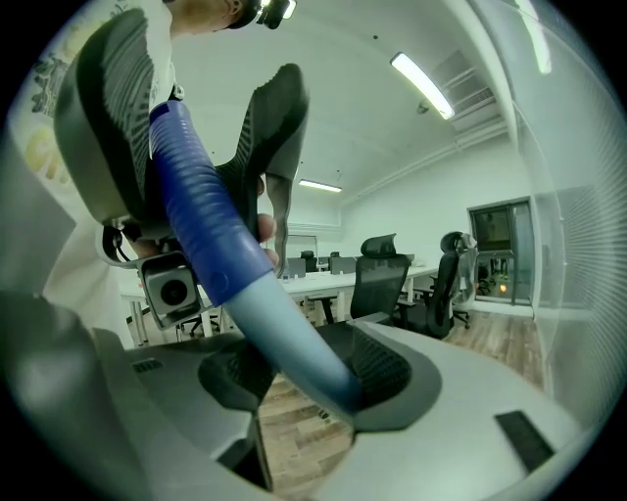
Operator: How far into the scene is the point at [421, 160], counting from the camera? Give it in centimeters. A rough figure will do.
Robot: I'd estimate 258 centimeters.
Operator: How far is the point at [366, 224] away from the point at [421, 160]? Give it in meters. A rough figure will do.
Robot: About 2.49 meters, straight-line.
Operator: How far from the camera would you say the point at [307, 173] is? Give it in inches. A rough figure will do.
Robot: It's about 174 inches away.
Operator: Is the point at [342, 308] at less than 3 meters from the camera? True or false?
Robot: true
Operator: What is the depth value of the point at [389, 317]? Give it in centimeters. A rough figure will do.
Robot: I'd say 76 centimeters.
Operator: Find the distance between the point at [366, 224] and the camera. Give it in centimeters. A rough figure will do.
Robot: About 468 centimeters.
